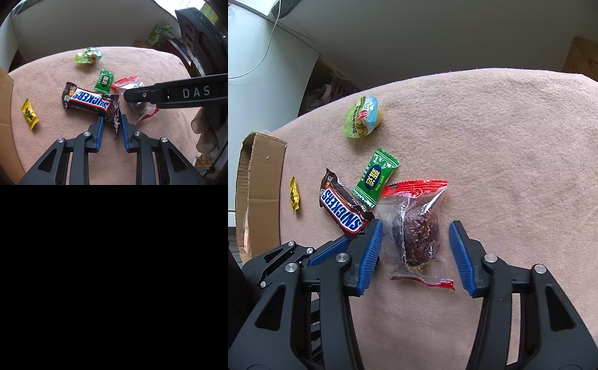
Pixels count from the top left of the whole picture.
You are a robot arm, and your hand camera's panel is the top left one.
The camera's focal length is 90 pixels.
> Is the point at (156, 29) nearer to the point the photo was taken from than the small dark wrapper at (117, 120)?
No.
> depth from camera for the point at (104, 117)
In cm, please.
I'd say 11.3 centimeters.
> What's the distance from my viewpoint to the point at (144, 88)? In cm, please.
It's 9.8 centimeters away.
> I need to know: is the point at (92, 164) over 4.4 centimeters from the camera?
Yes.
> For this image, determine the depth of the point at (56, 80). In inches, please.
Depth: 5.0 inches.
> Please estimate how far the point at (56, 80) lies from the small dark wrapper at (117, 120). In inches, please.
About 4.6 inches, straight-line.
